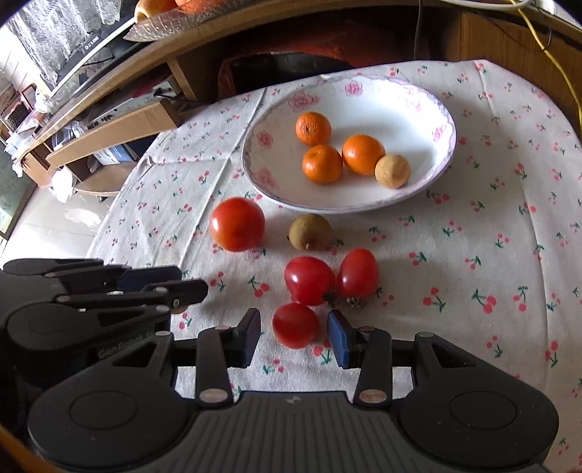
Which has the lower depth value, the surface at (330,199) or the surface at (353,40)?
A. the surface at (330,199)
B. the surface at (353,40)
A
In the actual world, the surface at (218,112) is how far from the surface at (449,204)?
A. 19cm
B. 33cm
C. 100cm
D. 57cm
B
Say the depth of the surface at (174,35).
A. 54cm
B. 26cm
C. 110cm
B
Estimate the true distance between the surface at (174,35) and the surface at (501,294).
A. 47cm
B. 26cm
A
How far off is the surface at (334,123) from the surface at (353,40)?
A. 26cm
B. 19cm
B
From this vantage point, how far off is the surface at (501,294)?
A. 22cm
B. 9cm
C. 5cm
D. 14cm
D
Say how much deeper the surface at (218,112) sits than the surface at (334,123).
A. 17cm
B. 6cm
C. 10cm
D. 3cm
C
